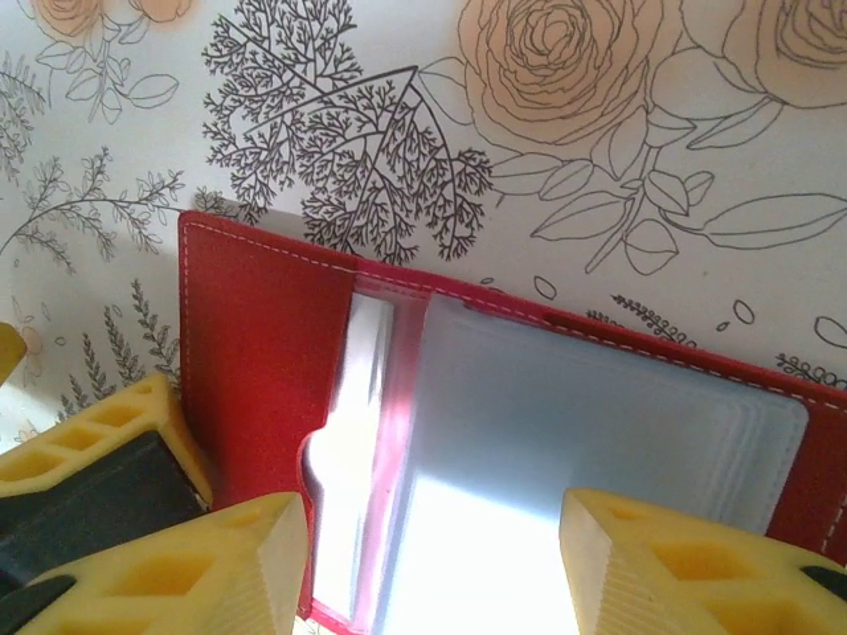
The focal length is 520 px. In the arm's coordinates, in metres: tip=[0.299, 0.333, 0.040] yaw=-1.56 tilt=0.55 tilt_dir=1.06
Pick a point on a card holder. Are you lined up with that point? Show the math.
Card holder: pixel (702, 410)
Going straight down, the gripper lands at: (471, 474)
Error right in the image ≈ 0.041 m
Error up in the image ≈ 0.023 m
Image right, in the arm's axes = (cos(yaw), sin(yaw)) = (cos(-1.56), sin(-1.56)) = (0.011, -1.000)
Image up, in the arm's axes = (-sin(yaw), cos(yaw)) = (1.000, 0.011)
Move = error right * image right + error up * image up = 0.041 * (0.011, -1.000) + 0.023 * (1.000, 0.011) = (0.023, -0.041) m
Target = tip + move = (0.299, 0.333) + (0.023, -0.041) = (0.322, 0.292) m
Length of the move = sqrt(0.023^2 + (-0.041)^2) = 0.047 m
Lined up (within 0.02 m)? 0.047 >= 0.02, so no
